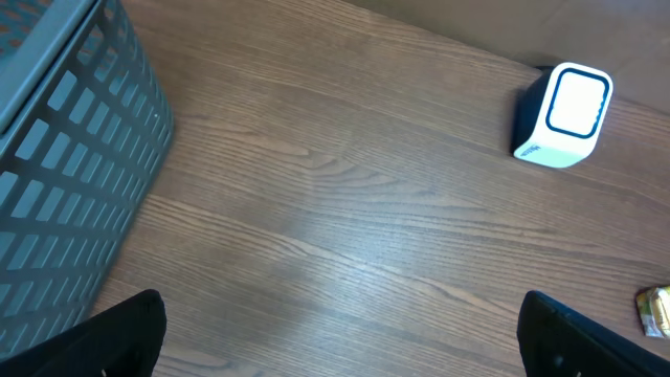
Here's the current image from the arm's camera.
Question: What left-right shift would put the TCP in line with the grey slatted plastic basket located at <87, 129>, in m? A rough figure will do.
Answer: left by 0.19

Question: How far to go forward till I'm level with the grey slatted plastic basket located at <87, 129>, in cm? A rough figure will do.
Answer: 18

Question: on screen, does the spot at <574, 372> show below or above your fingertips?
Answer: below

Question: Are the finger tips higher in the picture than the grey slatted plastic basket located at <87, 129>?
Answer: no

